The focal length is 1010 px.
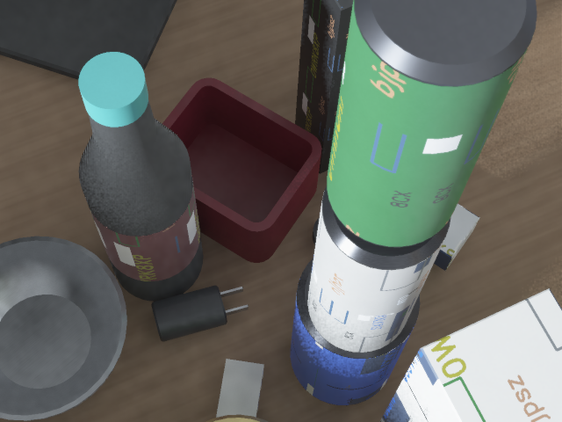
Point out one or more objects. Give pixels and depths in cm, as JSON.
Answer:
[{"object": "bin", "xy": [244, 167], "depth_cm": 69.4}, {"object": "can", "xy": [419, 109], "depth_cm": 29.6}]

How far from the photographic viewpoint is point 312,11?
1.839 feet

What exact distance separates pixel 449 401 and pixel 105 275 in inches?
10.91

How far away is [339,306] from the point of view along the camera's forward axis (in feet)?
1.515

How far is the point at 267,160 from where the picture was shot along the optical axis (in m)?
0.697

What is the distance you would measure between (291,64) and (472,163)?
39.6cm

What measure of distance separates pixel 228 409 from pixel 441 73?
15.06 inches

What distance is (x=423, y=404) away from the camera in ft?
1.517

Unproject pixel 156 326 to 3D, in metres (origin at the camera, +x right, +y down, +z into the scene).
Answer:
(-0.078, 0.072, 0.631)

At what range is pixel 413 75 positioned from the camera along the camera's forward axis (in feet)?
0.925

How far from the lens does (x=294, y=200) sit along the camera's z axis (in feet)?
2.100

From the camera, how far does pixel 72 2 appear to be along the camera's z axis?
2.415 ft

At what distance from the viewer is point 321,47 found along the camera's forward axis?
57.1cm

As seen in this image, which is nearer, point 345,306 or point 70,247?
point 345,306

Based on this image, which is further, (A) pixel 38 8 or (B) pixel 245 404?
(A) pixel 38 8

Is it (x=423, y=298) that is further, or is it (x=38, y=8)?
(x=38, y=8)

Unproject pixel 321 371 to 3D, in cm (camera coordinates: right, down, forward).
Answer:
(2.3, 9.1, 57.0)

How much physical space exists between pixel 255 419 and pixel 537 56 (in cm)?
36.9
